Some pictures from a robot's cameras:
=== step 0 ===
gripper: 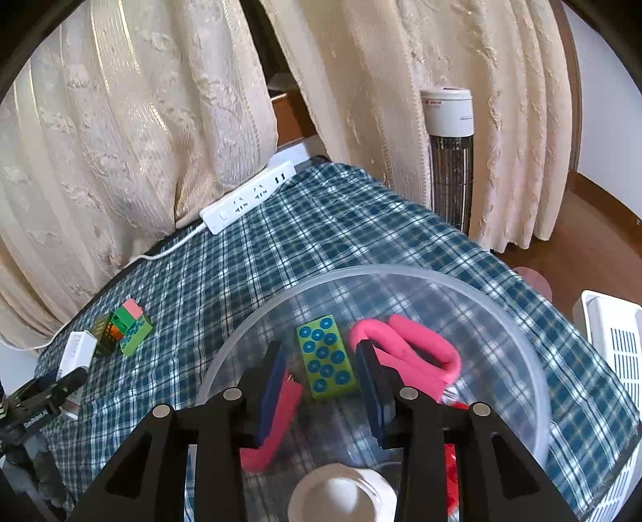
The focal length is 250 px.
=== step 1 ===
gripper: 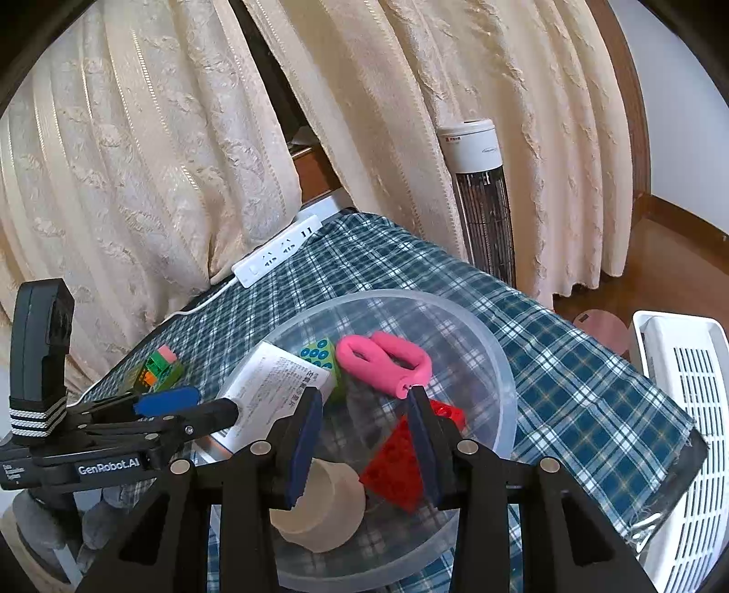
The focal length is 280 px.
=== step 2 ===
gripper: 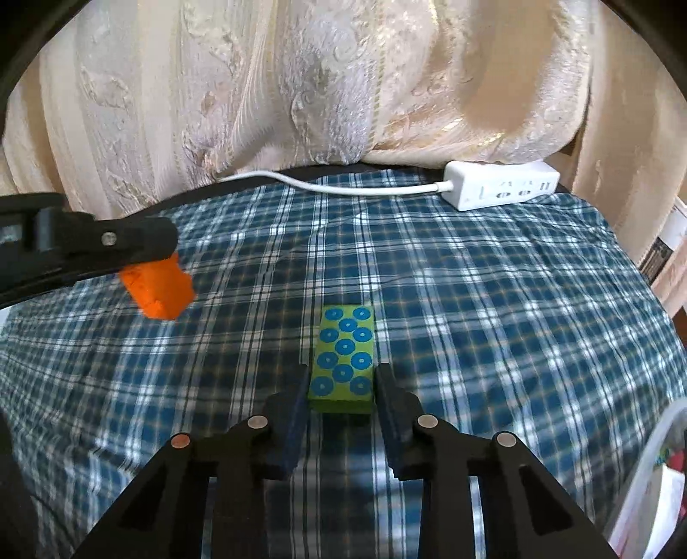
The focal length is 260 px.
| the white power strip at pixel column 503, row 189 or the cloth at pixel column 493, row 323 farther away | The white power strip |
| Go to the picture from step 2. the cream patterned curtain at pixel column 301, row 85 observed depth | 18.3 cm |
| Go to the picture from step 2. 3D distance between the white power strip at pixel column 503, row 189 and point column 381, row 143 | 14.4 cm |
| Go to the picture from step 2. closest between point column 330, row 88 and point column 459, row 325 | Point column 459, row 325 |
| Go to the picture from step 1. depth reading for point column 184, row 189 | 40.5 cm |
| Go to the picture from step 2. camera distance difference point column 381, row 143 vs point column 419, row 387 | 12.8 cm |
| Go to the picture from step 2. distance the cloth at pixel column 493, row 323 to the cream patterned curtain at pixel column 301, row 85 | 25.7 cm |
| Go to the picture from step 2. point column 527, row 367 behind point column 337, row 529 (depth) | 4.2 cm |
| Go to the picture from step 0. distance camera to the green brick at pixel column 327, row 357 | 16.6 cm |
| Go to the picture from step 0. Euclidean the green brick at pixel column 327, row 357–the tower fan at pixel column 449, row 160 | 48.6 cm |
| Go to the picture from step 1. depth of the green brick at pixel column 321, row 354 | 23.3 cm |
